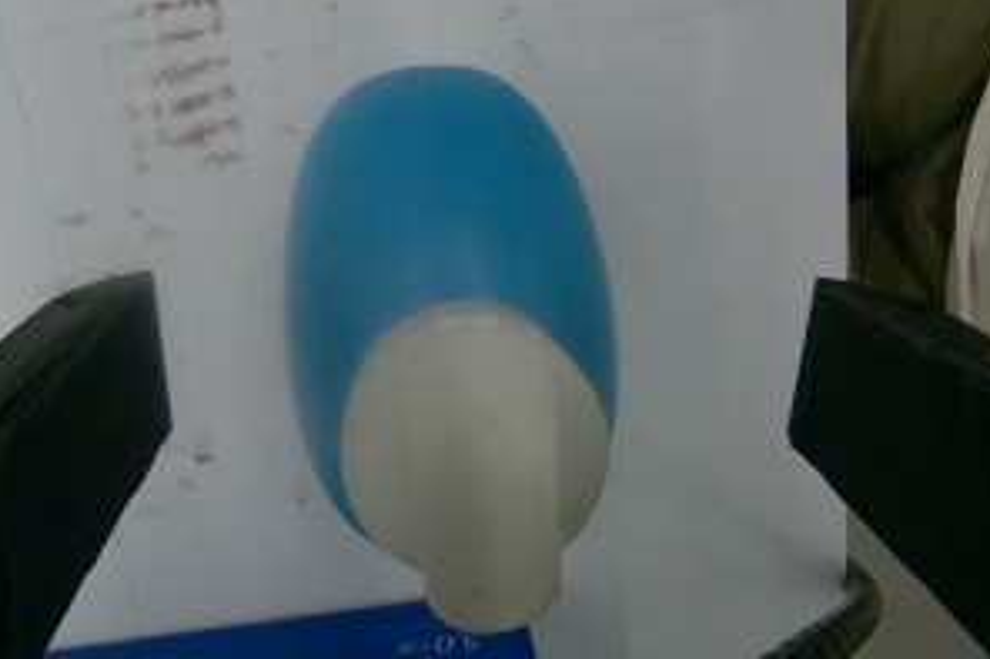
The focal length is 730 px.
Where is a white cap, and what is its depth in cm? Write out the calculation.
Pixel: (476, 439)
Edge pixels: (378, 341), (559, 551)
Apparent span = √((559 - 378)² + (551 - 341)²) = 277 px
True span ≈ 3.2 cm
Depth = focal length × true span / apparent span = 730 × 3.2 / 277 = 8.4 cm
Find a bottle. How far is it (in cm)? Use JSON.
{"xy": [449, 342], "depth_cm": 8.6}
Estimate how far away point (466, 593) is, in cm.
7.9
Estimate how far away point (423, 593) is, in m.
0.297
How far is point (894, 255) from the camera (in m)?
0.410
